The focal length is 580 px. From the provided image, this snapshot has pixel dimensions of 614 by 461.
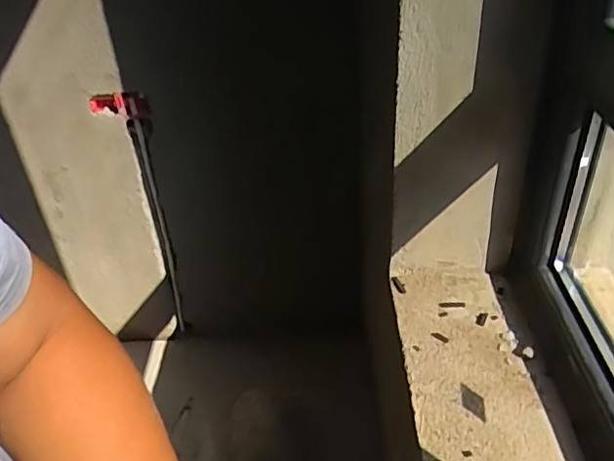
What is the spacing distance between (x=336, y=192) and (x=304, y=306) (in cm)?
48.2

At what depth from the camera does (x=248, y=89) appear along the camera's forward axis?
1.309 meters

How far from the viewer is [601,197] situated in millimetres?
925

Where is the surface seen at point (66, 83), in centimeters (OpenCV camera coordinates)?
(-57.7, -35.3, 139.9)

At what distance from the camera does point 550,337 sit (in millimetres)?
855

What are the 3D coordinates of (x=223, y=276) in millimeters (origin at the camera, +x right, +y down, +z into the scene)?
(-260, 143, 1801)

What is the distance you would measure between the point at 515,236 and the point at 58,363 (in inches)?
32.95

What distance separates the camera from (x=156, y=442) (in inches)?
14.66

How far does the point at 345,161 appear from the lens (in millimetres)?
1175

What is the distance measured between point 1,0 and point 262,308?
1.044 meters

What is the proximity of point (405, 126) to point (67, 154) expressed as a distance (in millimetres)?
987

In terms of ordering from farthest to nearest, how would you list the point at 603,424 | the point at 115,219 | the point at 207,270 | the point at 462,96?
the point at 207,270, the point at 115,219, the point at 462,96, the point at 603,424

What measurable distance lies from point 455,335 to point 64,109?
107.8 centimetres

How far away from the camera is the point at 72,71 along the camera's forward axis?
1.389 meters

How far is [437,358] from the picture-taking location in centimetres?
86.9

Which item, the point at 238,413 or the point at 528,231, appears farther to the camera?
the point at 238,413

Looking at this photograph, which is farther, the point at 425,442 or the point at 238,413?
the point at 238,413

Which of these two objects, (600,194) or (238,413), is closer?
(600,194)

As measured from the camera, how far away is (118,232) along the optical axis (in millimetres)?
1657

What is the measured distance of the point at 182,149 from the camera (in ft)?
5.036

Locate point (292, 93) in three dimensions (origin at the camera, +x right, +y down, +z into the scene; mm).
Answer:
(-28, -266, 1131)

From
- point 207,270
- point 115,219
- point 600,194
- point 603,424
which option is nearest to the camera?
point 603,424

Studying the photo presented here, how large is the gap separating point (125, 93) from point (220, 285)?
25.91 inches
